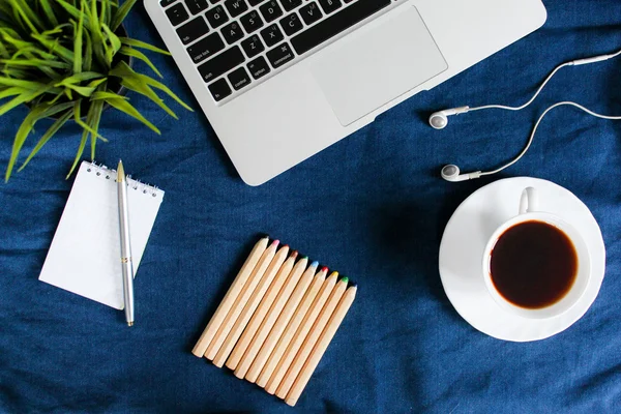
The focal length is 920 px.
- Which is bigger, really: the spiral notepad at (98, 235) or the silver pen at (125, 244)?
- The silver pen, by longest dimension.
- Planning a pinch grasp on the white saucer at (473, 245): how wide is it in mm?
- Approximately 138 millimetres.
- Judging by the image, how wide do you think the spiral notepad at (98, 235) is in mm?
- Approximately 77 millimetres.
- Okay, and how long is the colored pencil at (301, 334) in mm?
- My estimate is 118 millimetres.
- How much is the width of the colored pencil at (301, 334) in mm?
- Probably around 10 millimetres.
